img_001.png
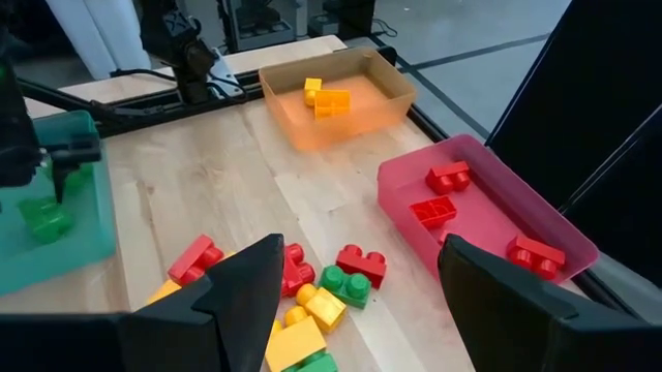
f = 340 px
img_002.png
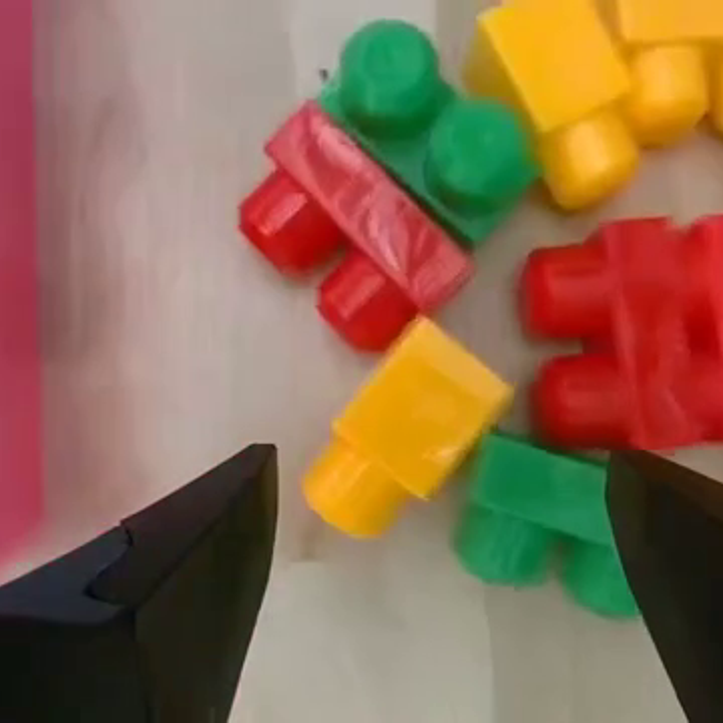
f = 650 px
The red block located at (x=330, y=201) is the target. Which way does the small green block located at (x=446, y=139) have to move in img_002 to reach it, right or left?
left
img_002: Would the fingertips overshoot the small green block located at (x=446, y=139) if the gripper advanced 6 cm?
no
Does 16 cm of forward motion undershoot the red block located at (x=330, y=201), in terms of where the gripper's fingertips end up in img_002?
no
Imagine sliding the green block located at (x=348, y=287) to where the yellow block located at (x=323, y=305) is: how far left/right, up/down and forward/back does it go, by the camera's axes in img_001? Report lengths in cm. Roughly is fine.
left by 3 cm, down by 2 cm and back by 2 cm
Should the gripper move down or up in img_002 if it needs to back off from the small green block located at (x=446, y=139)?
down
